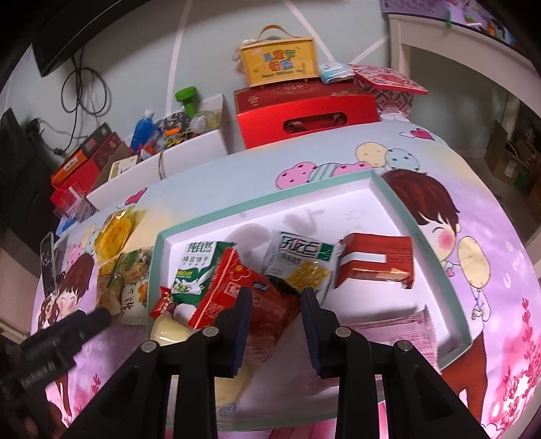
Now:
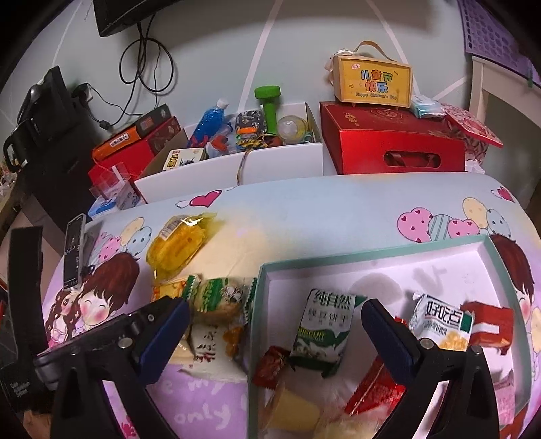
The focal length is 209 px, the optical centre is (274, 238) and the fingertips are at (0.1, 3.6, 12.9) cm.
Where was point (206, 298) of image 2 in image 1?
[125, 263]
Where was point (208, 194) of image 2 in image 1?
[138, 193]
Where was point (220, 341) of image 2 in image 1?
[136, 293]
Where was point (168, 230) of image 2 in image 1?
[105, 224]
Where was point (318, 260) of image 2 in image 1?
[195, 221]
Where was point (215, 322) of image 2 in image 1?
[134, 281]
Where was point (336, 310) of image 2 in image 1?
[201, 253]
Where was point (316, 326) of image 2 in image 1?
[187, 267]
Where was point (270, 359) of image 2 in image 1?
[161, 297]
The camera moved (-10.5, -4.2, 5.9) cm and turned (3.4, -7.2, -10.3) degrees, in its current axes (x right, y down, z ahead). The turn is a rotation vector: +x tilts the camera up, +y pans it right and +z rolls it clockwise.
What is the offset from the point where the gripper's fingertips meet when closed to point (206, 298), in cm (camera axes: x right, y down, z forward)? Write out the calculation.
Same point in image 1: (125, 263)
Lens distortion: too large to triangulate
Estimated depth ~ 18.3 cm
Right of the camera ~ -6.4 cm
Down from the camera ~ 5.6 cm
Offset = (right, down, depth) - fingertips = (-6.4, 5.6, 18.3) - (0.1, 3.6, 12.9) = (-6.5, 2.0, 5.4) cm
Between the fingers? no
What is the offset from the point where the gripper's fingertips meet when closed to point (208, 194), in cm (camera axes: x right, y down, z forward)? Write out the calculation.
Same point in image 1: (138, 193)
Lens distortion: too large to triangulate
Estimated depth ~ 34.5 cm
Right of the camera ~ -11.4 cm
Down from the camera ~ -7.6 cm
Offset = (right, down, depth) - fingertips = (-11.4, -7.6, 34.5) - (0.1, 3.6, 12.9) = (-11.5, -11.2, 21.6) cm
Between the fingers? no
